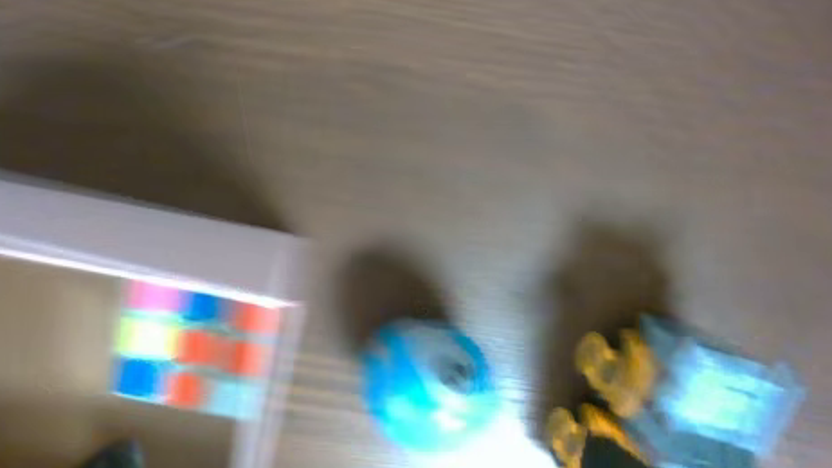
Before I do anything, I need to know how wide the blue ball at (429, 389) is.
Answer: 55 mm
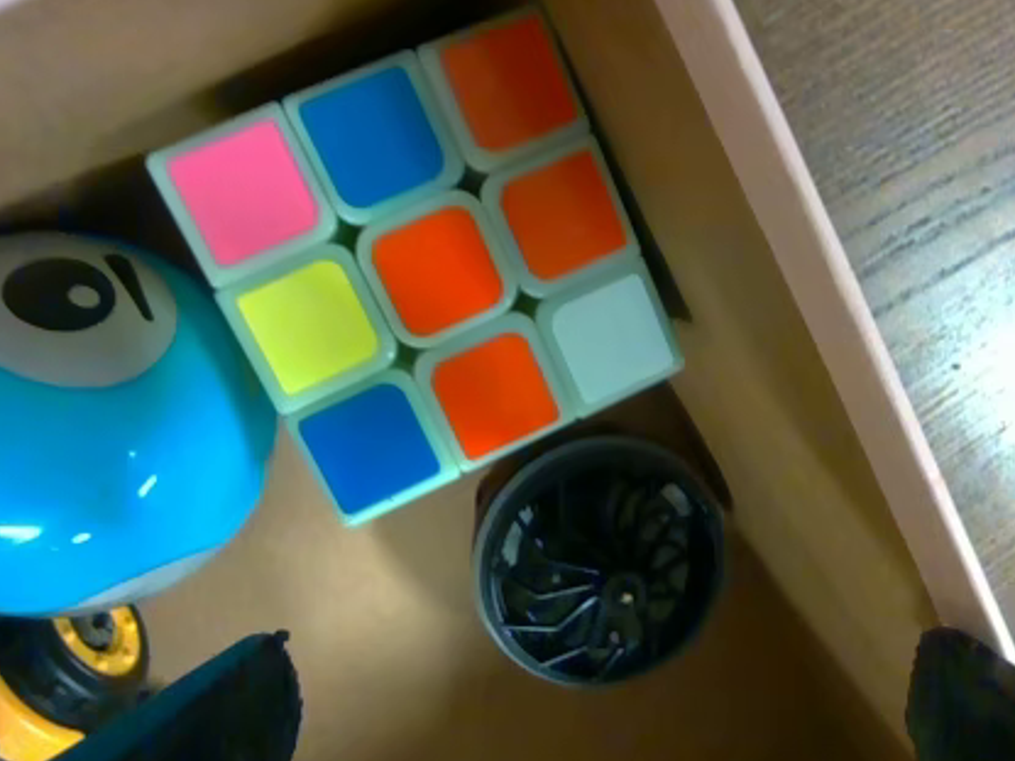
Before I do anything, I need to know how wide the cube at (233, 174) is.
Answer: 18 mm
